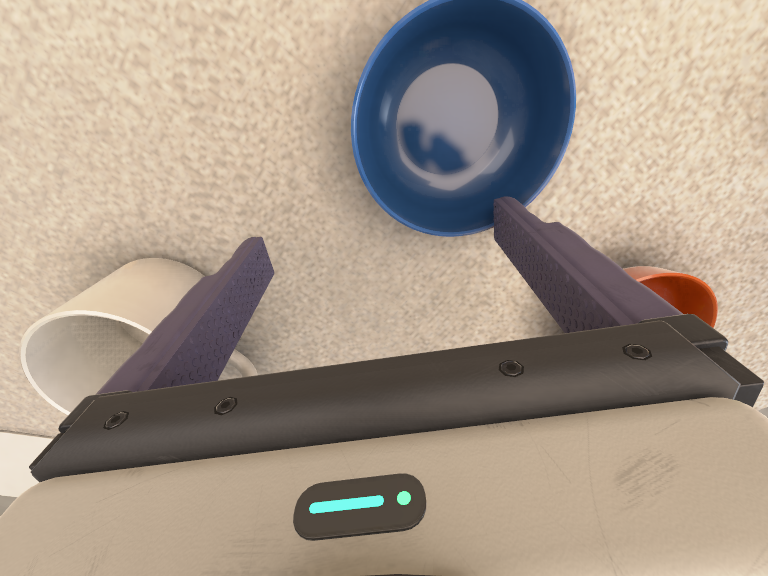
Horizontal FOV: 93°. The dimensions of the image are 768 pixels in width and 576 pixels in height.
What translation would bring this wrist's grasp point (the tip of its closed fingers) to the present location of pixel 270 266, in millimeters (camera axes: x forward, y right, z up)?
(2, -62, -16)

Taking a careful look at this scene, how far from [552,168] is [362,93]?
10.4 cm

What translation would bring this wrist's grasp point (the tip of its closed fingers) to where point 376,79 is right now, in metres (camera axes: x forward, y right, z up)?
(-0.026, -0.001, 0.075)

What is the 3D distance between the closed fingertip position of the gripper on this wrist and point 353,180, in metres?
0.050

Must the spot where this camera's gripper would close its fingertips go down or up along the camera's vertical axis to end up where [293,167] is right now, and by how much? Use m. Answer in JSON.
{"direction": "up", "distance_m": 0.047}

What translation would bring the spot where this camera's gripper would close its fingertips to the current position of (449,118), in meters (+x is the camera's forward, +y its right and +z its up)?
(0.003, 0.040, 0.069)

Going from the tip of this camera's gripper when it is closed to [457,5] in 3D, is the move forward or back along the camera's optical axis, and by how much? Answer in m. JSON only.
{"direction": "back", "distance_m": 0.049}

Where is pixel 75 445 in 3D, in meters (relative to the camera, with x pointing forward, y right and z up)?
(0.072, -0.061, -0.031)

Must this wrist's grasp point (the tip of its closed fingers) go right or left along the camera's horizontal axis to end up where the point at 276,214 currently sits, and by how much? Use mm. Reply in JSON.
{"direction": "left", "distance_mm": 68}

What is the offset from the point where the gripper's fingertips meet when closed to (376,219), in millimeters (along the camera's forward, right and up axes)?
(39, -2, 18)

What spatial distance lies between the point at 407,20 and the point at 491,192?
0.332 ft

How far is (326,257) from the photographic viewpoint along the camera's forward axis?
10.12 inches

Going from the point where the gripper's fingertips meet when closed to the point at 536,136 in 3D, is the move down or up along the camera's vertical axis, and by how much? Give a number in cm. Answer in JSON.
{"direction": "up", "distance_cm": 5.5}

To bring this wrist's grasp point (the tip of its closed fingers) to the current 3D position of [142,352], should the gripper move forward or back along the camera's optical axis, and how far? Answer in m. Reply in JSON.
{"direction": "back", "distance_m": 0.088}

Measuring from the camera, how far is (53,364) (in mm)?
217

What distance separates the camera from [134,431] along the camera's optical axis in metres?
0.073

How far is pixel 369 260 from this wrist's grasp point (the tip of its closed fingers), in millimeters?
54

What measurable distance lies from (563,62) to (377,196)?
4.12 inches

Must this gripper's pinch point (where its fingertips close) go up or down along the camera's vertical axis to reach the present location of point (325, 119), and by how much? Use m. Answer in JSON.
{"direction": "up", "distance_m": 0.071}

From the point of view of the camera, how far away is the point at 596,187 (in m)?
0.240
